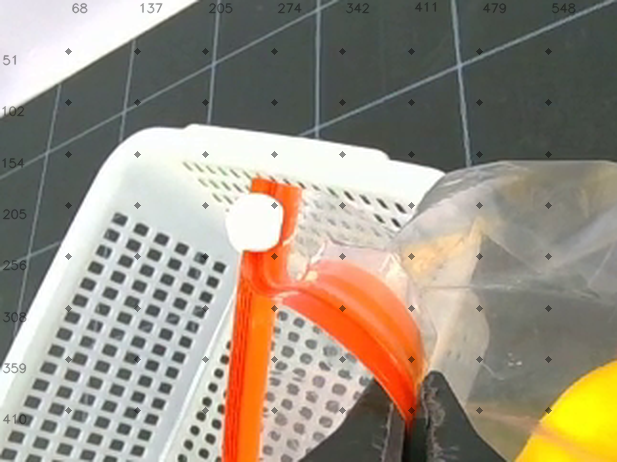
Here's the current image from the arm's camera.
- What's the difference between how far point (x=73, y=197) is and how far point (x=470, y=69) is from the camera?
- Point (x=73, y=197) sits 8.7 inches further back.
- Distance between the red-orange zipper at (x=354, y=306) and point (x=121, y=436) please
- 15.0 inches or so.
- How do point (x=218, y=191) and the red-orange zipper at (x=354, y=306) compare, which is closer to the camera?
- That would be the red-orange zipper at (x=354, y=306).
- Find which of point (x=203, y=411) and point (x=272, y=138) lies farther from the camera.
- My answer is point (x=203, y=411).
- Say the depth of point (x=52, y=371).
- Depth: 17.6 inches.
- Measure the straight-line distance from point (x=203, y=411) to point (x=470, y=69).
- My estimate is 10.6 inches.
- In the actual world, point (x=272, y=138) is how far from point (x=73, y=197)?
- Estimated: 13.8 inches.
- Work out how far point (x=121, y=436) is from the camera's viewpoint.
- I'd estimate 18.3 inches.
